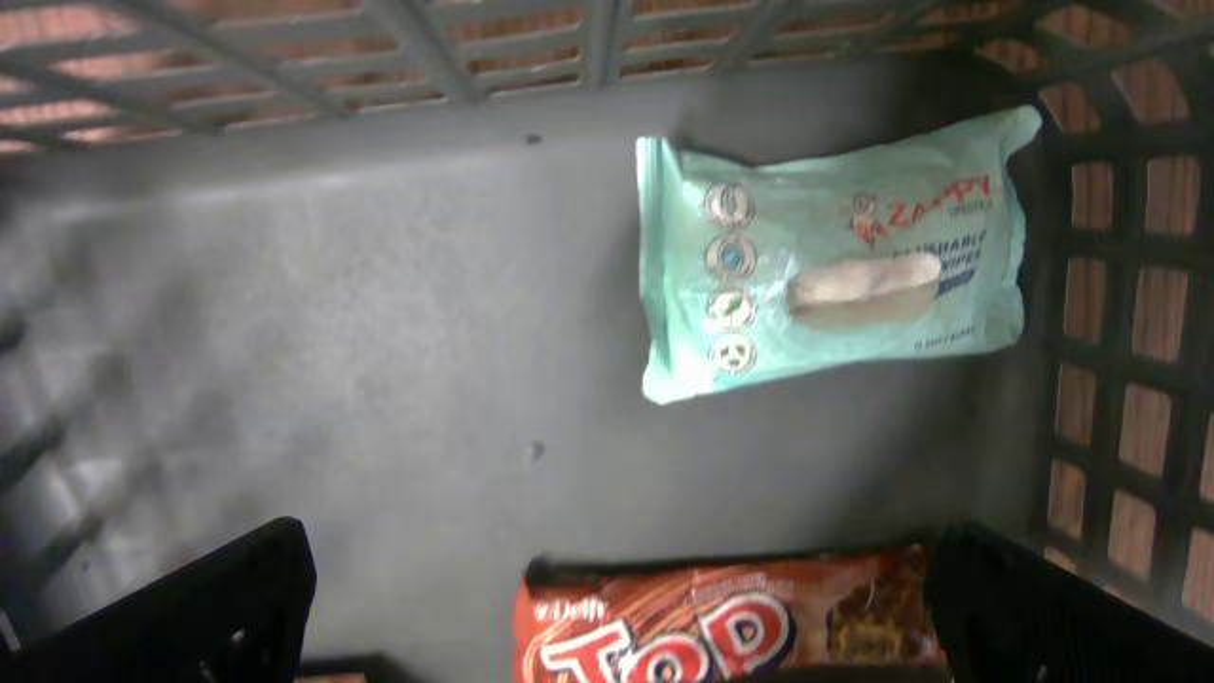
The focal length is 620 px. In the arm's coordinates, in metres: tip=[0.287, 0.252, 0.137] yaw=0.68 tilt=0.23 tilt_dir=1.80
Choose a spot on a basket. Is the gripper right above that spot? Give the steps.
Basket: at (285, 342)
Spot straight below the gripper: (573, 356)
Error right in the image ≈ -0.095 m
Error up in the image ≈ 0.005 m
Image right, in the arm's axes = (cos(yaw), sin(yaw)) = (cos(0.68), sin(0.68)) = (0.778, 0.629)
Image up, in the arm's axes = (-sin(yaw), cos(yaw)) = (-0.629, 0.778)
Move = error right × image right + error up × image up = -0.095 × (0.778, 0.629) + 0.005 × (-0.629, 0.778) = (-0.077, -0.056) m
Goal = tip + move = (0.287, 0.252) + (-0.077, -0.056) = (0.210, 0.196) m
Distance to move = √((-0.077)² + (-0.056)²) = 0.095 m
Lined up (within 0.02 m)? 0.095 ≥ 0.02, so no
